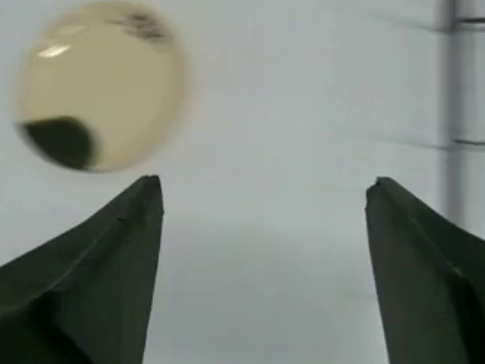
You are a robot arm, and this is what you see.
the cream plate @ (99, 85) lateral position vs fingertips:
6 inches left
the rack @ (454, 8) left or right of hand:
Right
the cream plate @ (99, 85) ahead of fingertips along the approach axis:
10 inches
